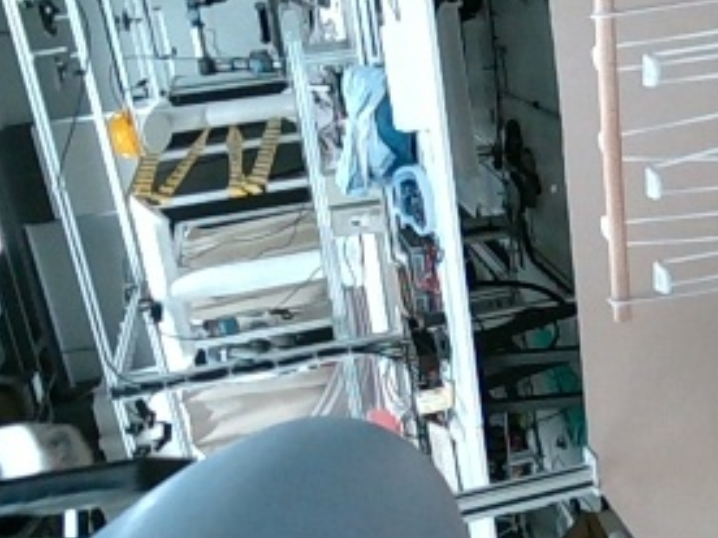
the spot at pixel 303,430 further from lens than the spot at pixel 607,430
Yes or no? No.
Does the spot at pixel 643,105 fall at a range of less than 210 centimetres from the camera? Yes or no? Yes.
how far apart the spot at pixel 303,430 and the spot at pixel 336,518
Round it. About 3 centimetres.
